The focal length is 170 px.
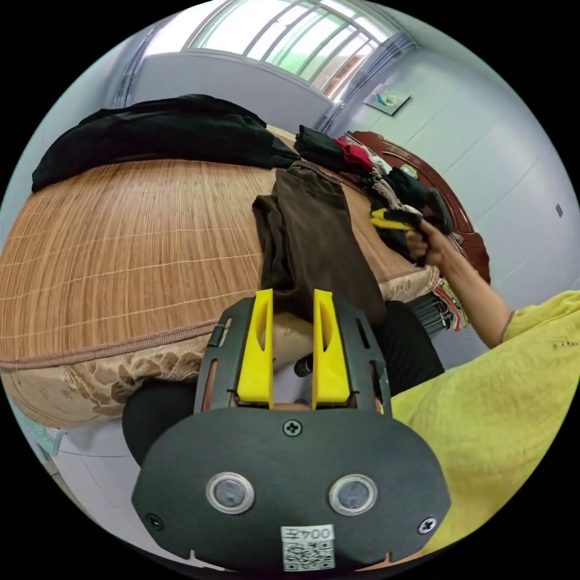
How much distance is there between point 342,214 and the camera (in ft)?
2.156

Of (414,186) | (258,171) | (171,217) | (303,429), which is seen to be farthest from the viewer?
(414,186)

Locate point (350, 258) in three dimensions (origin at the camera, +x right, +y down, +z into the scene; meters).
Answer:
(0.190, -0.117, 0.518)

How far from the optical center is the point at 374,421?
0.047m

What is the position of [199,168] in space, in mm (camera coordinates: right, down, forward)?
(-311, -431, 431)

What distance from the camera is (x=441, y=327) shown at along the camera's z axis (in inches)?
50.03

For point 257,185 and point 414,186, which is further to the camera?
point 414,186

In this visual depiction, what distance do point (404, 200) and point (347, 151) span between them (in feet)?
2.101

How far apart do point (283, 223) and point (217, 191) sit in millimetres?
224

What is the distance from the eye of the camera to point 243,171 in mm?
532

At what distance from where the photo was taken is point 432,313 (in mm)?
1286

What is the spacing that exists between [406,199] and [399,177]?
0.745ft

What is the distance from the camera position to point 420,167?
4.505ft

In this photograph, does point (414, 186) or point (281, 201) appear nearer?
point (281, 201)

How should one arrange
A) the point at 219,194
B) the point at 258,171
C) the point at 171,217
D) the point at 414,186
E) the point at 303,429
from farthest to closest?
the point at 414,186, the point at 258,171, the point at 219,194, the point at 171,217, the point at 303,429

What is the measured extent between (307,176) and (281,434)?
85.7cm

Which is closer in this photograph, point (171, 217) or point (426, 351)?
point (171, 217)

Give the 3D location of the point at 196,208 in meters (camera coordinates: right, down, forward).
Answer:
(-0.235, -0.216, 0.352)

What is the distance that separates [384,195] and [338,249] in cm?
126.2

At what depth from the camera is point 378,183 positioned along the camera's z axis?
125.5 cm

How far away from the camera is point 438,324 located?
4.189ft

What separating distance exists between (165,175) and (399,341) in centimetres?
88.3

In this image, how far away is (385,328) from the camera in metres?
0.498
